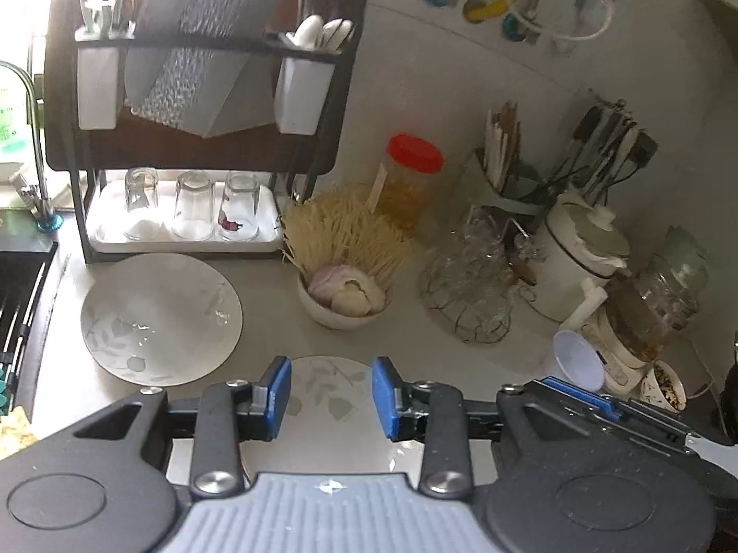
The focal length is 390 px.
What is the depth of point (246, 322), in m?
0.46
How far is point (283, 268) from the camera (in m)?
0.54
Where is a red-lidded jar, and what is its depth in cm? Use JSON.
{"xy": [410, 167], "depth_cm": 56.7}
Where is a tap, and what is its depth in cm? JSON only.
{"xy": [35, 196], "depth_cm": 44.1}
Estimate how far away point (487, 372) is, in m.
0.52
